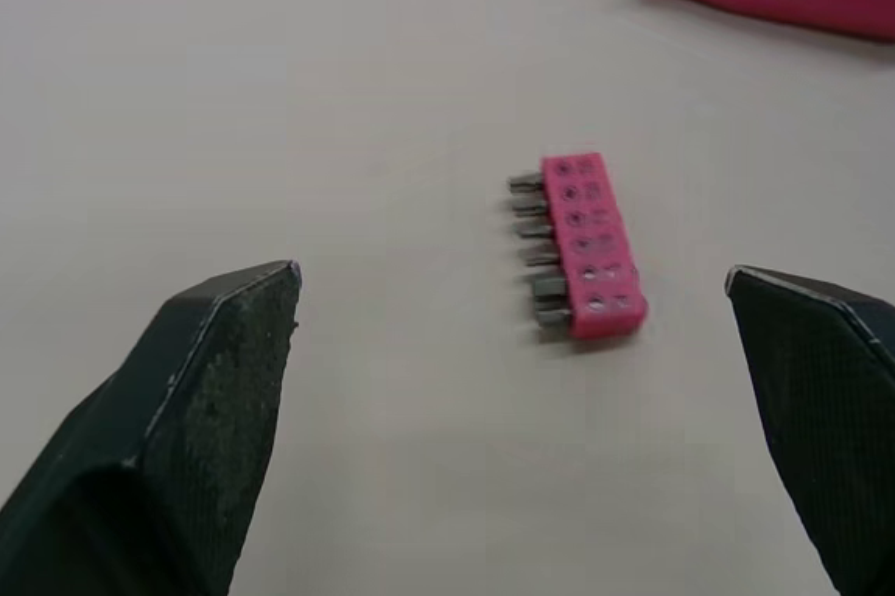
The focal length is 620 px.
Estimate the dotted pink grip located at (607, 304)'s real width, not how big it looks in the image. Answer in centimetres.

1.6 centimetres

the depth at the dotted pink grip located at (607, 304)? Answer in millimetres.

140 millimetres

